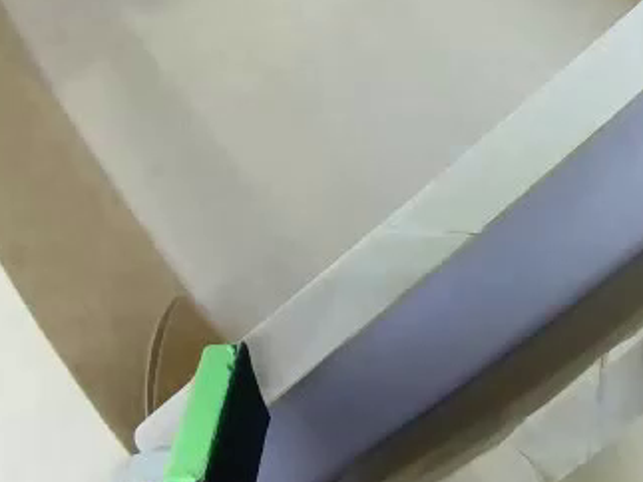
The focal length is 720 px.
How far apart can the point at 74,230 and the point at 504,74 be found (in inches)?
5.89

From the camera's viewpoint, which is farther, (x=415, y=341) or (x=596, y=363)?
(x=415, y=341)

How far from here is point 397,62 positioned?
23.7cm

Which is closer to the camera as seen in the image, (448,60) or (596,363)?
(596,363)

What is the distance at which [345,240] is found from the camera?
0.246 metres

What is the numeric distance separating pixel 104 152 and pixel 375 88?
0.106 metres

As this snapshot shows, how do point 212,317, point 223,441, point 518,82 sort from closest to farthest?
1. point 223,441
2. point 518,82
3. point 212,317

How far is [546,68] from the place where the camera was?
0.225 meters

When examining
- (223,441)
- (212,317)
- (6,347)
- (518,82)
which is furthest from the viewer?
(212,317)

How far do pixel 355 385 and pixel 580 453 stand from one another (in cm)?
11.6

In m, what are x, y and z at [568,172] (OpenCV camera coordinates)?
(0.081, -0.022, 0.226)

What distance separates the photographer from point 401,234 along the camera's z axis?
14.8 cm

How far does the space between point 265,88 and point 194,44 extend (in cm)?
3.3

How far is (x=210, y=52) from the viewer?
254 millimetres

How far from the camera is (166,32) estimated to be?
258 millimetres

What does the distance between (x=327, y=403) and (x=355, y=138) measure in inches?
3.65

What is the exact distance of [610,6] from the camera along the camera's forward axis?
0.218m

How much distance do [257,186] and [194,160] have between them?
26mm

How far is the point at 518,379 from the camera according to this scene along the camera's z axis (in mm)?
183

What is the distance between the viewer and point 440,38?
23.3 centimetres

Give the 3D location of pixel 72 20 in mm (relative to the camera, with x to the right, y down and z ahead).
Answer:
(-101, -84, 267)

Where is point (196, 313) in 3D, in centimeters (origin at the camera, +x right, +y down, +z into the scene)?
(-4.5, 2.6, 25.7)

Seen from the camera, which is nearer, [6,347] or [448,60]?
[6,347]
